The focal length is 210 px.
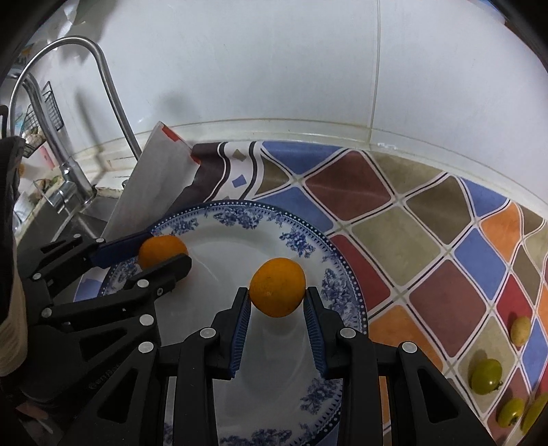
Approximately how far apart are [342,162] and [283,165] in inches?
2.36

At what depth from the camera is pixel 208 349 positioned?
66 millimetres

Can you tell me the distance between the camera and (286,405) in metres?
0.092

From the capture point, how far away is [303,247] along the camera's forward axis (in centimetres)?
15.7

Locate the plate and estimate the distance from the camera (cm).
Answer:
[343, 261], 14.4 cm

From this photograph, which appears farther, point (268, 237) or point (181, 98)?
point (181, 98)

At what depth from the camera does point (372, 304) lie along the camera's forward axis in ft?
0.436

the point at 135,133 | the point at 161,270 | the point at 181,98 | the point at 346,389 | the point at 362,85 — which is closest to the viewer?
the point at 346,389

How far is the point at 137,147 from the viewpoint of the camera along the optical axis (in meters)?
0.164

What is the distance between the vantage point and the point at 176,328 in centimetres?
13.1

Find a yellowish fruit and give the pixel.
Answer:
(521,329)

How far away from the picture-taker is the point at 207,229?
18.0 cm

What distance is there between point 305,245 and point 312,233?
1.1cm

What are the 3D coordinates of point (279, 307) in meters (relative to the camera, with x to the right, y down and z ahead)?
(0.002, 0.036, 0.103)

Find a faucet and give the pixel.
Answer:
[109,85]

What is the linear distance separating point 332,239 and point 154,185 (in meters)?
0.181

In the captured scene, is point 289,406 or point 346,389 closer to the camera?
point 346,389

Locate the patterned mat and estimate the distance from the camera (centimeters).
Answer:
(394, 240), 16.4 centimeters

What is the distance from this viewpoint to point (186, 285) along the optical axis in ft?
0.499

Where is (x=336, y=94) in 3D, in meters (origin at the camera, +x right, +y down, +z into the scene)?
(0.057, -0.135, 0.163)

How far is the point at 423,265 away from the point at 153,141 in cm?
28.0
